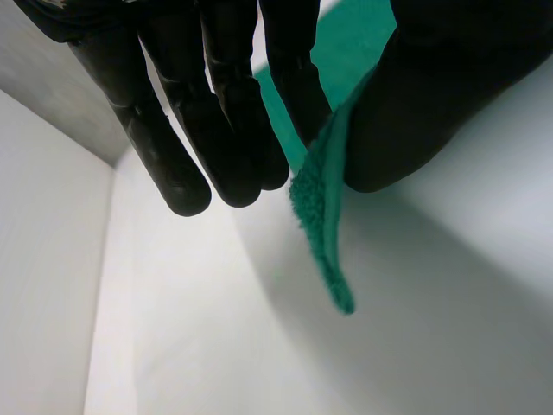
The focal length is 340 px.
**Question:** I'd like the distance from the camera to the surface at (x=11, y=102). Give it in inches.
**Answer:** 22.2in.

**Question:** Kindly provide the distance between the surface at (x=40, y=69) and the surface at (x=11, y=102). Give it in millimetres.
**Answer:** Approximately 72mm.

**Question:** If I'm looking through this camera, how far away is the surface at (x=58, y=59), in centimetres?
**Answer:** The surface at (x=58, y=59) sits about 57.2cm away.

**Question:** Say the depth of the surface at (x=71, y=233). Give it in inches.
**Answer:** 19.7in.

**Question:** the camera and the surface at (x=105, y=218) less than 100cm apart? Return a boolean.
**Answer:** true

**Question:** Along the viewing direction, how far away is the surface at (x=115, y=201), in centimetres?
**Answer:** I'd estimate 59.6cm.

